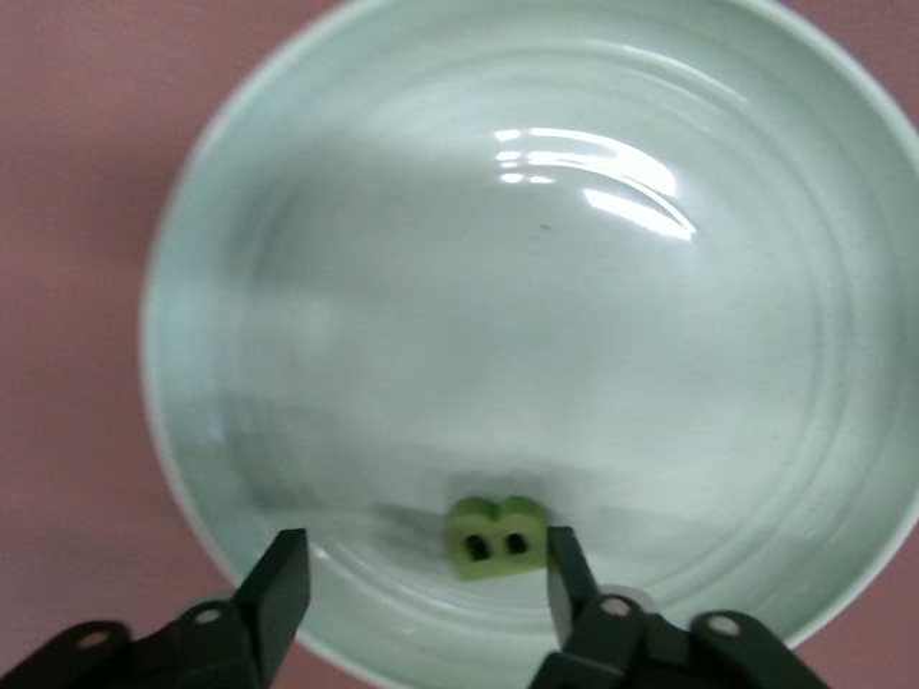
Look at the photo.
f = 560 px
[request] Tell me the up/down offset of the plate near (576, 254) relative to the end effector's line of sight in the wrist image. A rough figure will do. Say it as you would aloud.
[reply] up by nine centimetres
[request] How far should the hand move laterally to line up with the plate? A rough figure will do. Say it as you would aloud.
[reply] right by four centimetres
